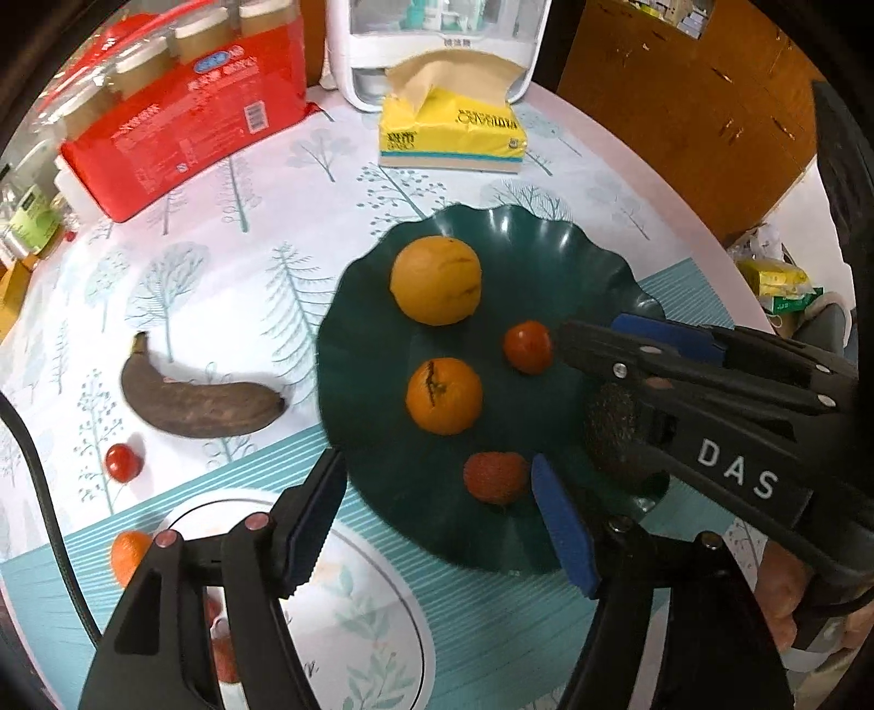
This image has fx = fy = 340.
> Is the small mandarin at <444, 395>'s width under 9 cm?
yes
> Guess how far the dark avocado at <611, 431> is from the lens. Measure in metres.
about 0.149 m
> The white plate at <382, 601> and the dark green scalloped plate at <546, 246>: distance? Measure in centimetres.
about 25.3 cm
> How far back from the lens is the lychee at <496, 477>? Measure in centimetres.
about 15.1 cm
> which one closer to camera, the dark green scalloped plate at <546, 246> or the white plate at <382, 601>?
the white plate
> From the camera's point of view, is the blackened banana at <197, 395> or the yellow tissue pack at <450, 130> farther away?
the yellow tissue pack
